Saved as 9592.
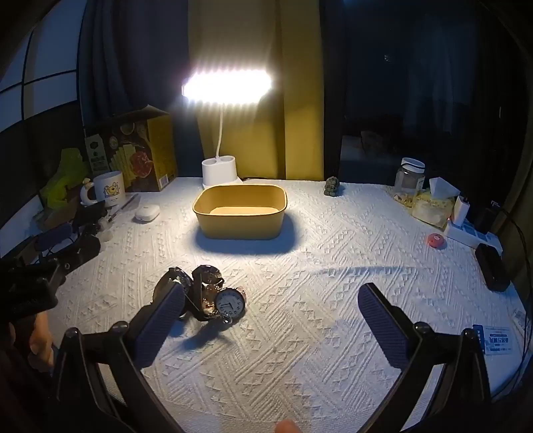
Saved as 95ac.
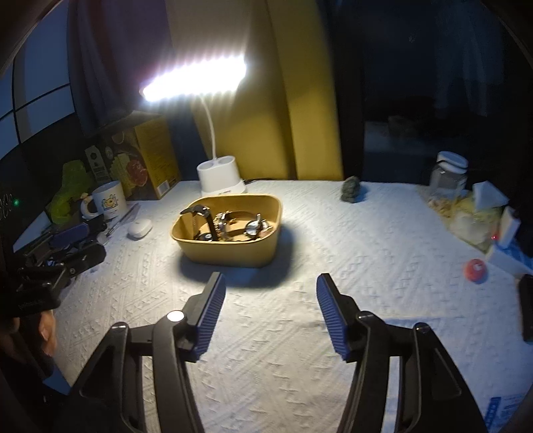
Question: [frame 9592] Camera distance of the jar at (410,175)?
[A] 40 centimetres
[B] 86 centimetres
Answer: [A] 40 centimetres

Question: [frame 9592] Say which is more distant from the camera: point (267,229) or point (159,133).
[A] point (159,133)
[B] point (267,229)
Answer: [A] point (159,133)

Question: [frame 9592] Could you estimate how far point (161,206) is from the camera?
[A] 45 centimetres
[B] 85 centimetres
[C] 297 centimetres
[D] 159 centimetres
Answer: [A] 45 centimetres

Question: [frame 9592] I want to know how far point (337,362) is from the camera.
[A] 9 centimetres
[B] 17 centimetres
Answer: [B] 17 centimetres

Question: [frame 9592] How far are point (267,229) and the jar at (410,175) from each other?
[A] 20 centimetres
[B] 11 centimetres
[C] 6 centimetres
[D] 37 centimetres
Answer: [D] 37 centimetres

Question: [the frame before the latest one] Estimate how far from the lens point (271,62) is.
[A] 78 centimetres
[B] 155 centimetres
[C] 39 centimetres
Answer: [C] 39 centimetres

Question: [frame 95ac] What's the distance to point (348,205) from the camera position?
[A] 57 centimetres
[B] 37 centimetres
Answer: [B] 37 centimetres

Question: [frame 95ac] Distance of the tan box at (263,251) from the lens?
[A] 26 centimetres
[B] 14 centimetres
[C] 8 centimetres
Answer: [A] 26 centimetres

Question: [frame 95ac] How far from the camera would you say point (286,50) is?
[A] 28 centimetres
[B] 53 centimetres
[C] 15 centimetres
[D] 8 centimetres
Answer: [A] 28 centimetres

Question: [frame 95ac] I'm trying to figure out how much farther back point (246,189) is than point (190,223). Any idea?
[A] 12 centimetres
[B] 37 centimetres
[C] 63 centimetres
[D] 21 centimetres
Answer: [A] 12 centimetres

